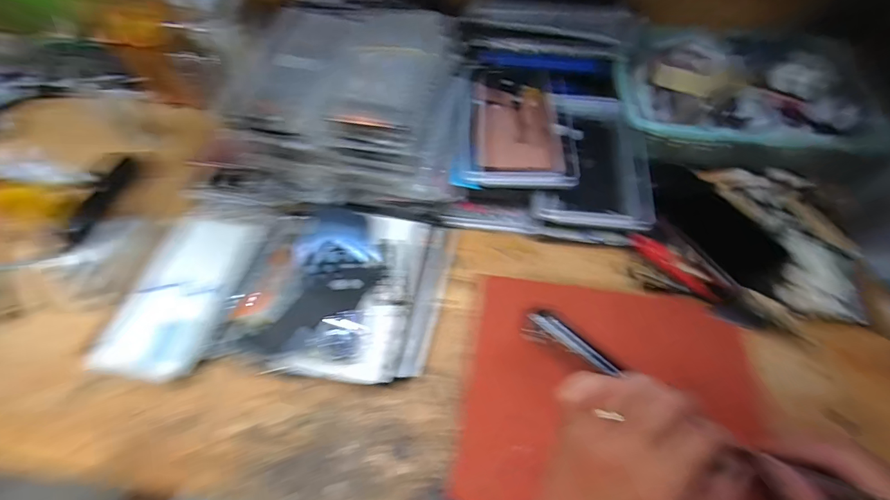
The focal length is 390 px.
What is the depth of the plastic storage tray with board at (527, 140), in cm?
42.8
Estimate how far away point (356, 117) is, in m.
0.37
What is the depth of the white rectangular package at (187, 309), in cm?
38.5
